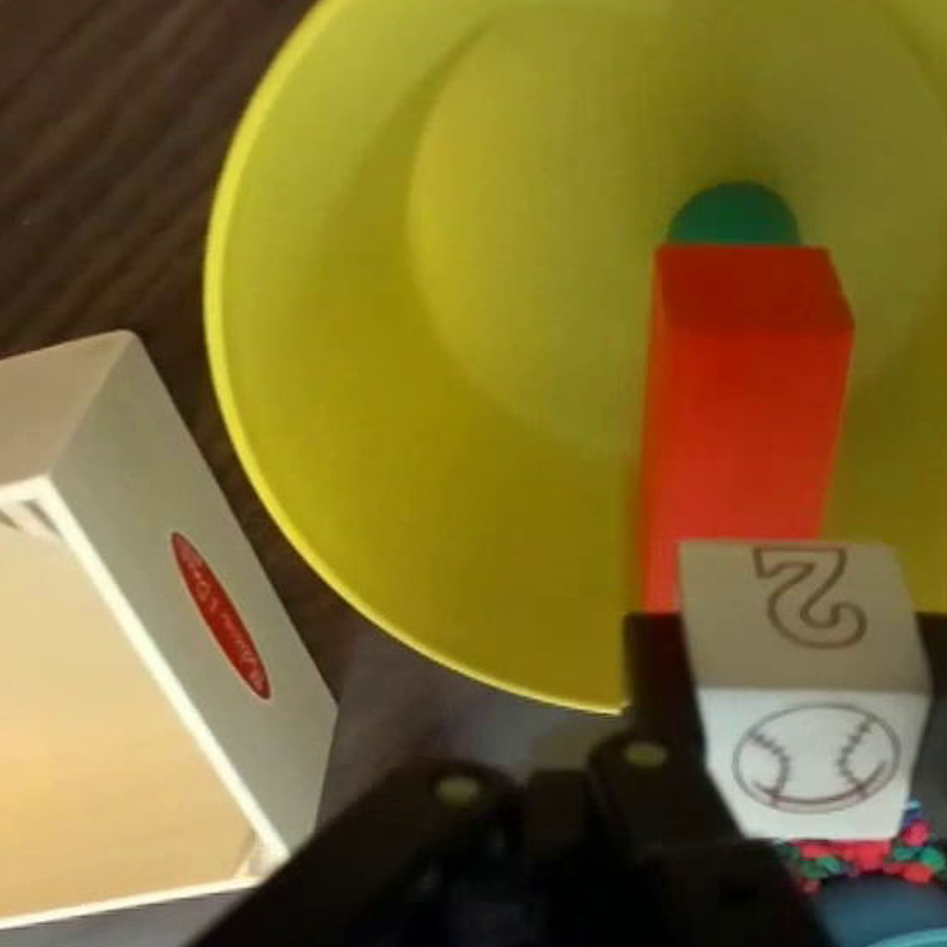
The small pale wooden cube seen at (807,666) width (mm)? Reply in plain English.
That'd be about 28 millimeters.
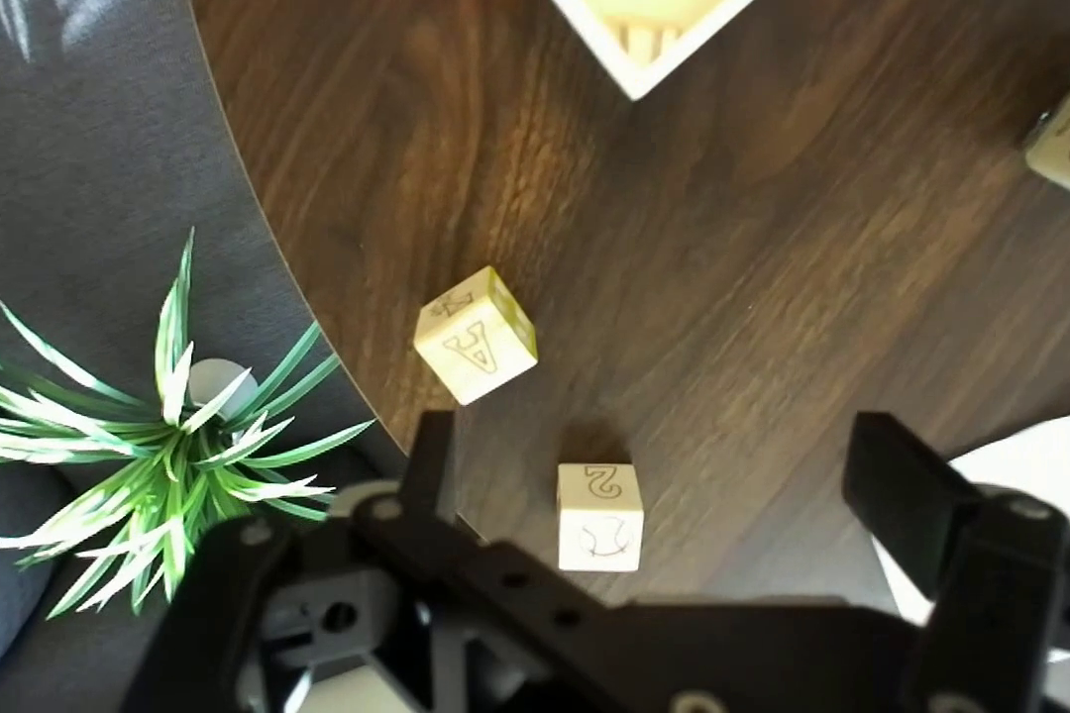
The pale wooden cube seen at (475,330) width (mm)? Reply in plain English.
That'd be about 37 millimeters.
